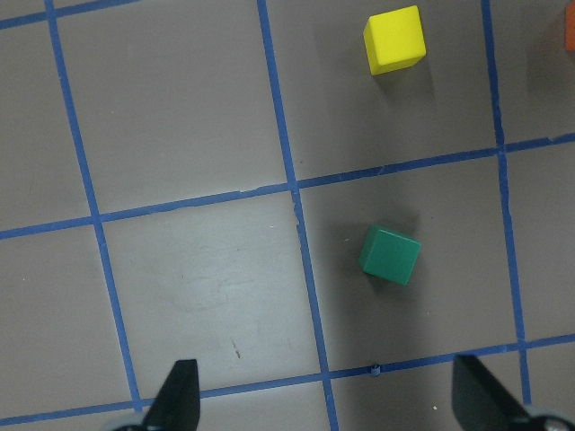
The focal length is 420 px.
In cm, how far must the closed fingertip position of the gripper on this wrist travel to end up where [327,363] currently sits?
37.7

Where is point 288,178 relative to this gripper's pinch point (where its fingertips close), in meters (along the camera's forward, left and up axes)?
(0.328, 0.015, 0.102)

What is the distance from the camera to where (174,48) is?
1.556 feet

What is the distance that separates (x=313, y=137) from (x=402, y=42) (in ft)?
0.449

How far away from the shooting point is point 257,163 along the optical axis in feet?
1.600

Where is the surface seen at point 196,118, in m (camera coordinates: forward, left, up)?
(0.483, 0.111, 0.112)

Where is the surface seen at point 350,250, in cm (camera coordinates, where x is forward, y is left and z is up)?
(49.7, -7.1, -4.2)

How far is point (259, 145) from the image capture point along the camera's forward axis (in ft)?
1.591

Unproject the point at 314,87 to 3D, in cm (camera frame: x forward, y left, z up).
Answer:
(47.5, -2.7, 14.6)

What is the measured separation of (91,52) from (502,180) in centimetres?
49.8

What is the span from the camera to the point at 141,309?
0.513 m

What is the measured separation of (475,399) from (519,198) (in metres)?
0.421

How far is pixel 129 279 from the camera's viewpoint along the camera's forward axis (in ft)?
1.669

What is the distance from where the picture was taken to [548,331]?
0.502m

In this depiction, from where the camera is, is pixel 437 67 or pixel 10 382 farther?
pixel 10 382

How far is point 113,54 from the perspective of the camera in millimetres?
477

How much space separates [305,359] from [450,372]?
0.587 ft

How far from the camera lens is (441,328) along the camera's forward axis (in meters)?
0.505

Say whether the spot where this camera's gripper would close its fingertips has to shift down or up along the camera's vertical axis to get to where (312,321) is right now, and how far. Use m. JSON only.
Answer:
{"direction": "down", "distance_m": 0.072}

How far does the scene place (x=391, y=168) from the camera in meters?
0.484

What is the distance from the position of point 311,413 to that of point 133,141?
15.70 inches

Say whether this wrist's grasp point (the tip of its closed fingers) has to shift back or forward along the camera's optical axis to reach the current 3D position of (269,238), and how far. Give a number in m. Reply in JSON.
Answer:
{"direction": "forward", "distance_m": 0.337}

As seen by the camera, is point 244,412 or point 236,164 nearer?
point 236,164

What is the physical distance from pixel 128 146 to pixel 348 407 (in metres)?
0.416
